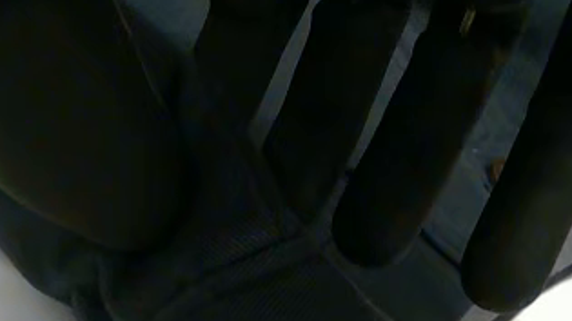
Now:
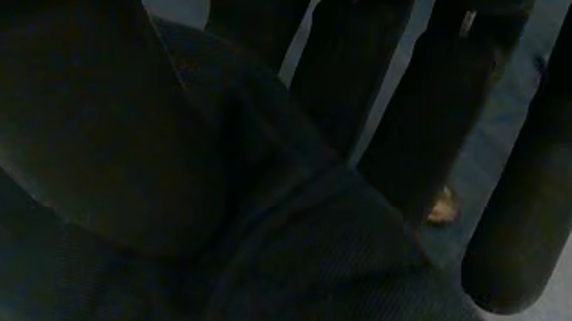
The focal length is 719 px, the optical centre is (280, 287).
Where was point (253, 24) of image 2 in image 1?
on the gripper
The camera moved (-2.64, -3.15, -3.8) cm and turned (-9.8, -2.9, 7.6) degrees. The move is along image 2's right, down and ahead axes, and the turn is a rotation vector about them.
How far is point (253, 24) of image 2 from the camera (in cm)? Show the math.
In image 1: it moves with the camera, so can't triangulate
Estimated depth ~ 13.1 cm
